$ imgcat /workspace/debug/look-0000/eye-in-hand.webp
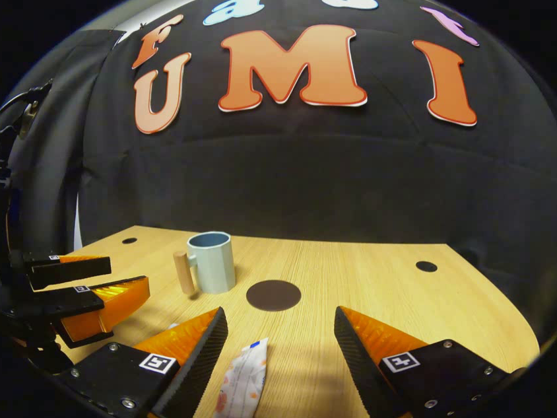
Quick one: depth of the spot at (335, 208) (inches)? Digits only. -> 19.6
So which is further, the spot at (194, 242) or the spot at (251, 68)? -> spot at (251, 68)
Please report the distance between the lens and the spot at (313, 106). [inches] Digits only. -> 16.4
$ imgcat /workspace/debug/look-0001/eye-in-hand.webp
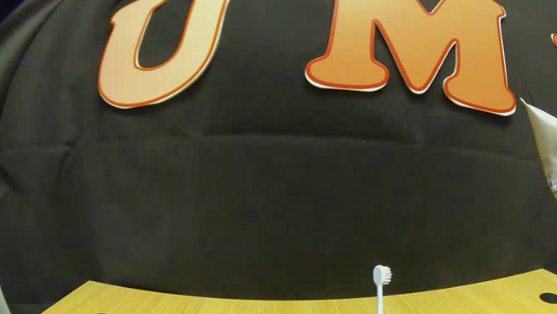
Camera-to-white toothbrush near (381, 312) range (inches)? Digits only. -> 8.6
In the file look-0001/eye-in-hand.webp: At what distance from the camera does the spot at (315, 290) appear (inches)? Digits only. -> 16.8
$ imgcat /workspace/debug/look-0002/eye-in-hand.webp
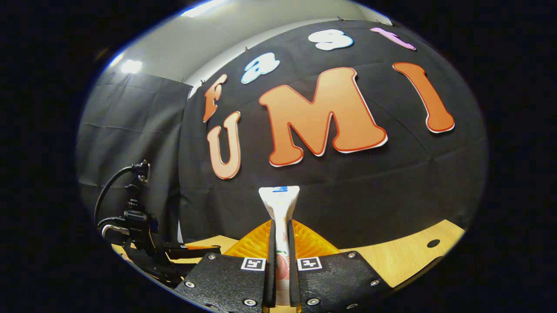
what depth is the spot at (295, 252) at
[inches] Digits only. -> 3.0
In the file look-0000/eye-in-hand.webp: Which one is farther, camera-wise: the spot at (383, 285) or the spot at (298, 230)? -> spot at (298, 230)
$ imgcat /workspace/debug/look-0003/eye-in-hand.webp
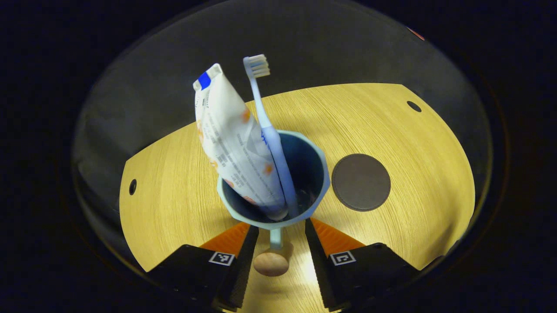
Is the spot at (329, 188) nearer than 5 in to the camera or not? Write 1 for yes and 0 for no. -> 0
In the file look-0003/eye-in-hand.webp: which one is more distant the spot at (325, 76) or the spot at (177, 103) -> spot at (325, 76)
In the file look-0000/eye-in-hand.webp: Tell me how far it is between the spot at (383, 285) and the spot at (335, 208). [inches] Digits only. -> 9.4
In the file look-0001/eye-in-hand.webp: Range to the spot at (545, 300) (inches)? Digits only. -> 9.9
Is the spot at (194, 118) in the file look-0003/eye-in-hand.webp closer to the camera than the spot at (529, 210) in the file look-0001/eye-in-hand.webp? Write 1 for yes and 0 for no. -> 1
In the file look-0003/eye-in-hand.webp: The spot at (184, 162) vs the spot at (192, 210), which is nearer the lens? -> spot at (192, 210)
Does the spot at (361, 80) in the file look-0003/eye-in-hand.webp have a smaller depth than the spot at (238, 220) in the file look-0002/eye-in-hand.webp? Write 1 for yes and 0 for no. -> 1
